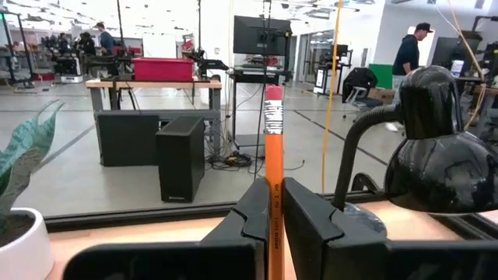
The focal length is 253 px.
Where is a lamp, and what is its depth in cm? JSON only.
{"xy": [443, 166], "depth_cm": 27.5}
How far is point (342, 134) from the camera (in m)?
3.949
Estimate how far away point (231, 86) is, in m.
3.043
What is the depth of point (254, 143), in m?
3.027
